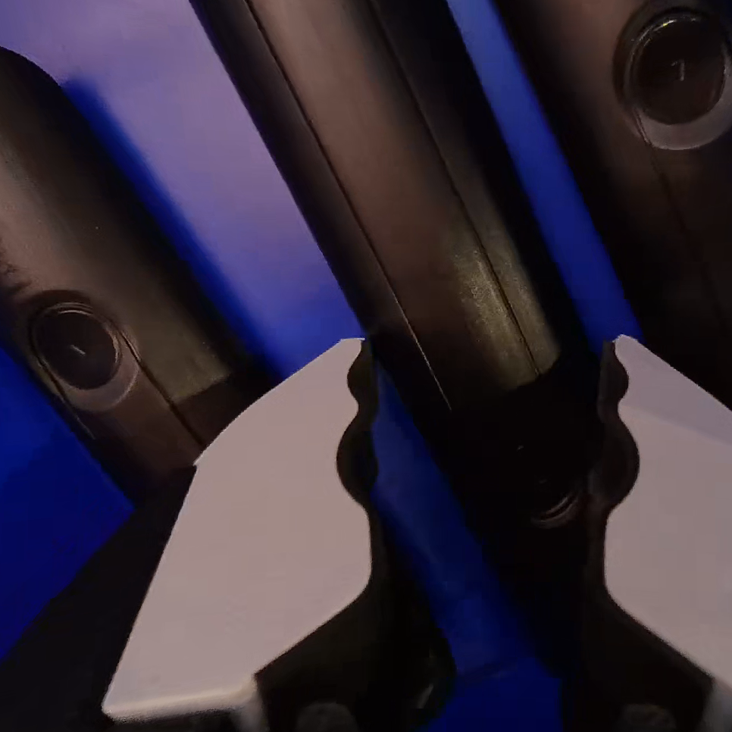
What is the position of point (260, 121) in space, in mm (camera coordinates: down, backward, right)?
(-48, -130, -19)

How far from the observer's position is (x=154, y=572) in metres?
0.08

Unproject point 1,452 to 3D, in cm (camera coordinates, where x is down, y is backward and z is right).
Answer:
(2.0, -15.3, -7.7)

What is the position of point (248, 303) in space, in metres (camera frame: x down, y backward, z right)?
(-0.014, -0.155, -0.025)

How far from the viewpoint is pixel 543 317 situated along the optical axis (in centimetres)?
12.3

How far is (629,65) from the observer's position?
0.10 m

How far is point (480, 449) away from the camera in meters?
0.13

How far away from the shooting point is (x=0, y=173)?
134 mm

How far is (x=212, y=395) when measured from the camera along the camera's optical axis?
0.467 feet

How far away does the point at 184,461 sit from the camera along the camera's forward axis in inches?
5.61

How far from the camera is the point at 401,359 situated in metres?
0.13

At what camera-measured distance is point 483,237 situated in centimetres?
12.1

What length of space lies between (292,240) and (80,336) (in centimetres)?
4.8
